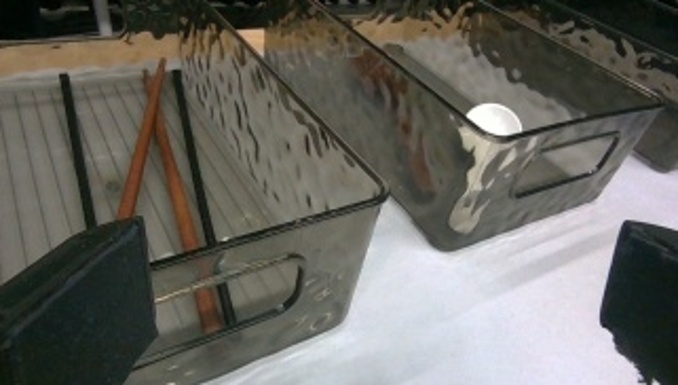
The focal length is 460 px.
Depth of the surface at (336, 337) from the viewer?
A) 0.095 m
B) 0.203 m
B) 0.203 m
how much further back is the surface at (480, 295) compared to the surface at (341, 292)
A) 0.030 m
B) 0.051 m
B) 0.051 m
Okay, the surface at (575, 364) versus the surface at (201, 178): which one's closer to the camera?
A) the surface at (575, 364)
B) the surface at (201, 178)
A) the surface at (575, 364)
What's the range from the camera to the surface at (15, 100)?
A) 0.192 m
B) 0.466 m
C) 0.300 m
C) 0.300 m
